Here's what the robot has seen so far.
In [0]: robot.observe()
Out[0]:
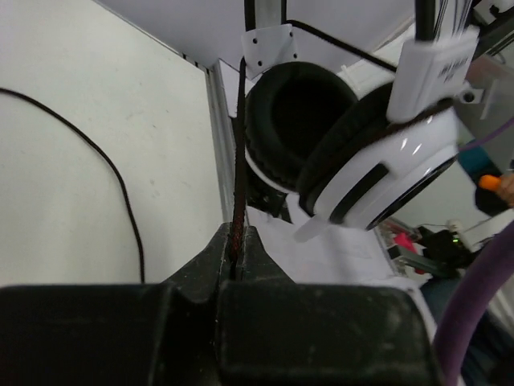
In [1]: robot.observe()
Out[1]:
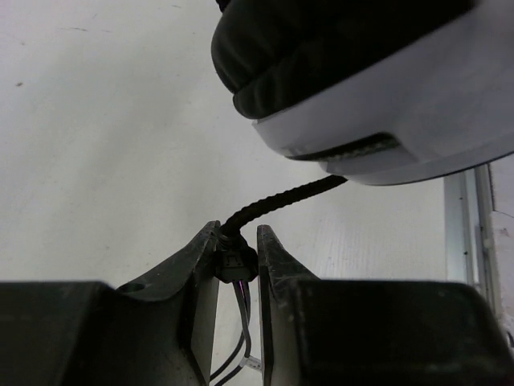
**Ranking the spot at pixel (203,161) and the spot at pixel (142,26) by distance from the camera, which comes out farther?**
The spot at pixel (142,26).

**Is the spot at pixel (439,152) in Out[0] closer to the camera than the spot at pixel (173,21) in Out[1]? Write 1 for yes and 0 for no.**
1

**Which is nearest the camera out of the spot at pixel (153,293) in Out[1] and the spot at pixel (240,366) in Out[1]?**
The spot at pixel (153,293) in Out[1].

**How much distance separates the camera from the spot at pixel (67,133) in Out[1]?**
Approximately 13.0 inches.

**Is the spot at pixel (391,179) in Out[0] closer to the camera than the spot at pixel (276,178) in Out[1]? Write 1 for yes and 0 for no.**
1

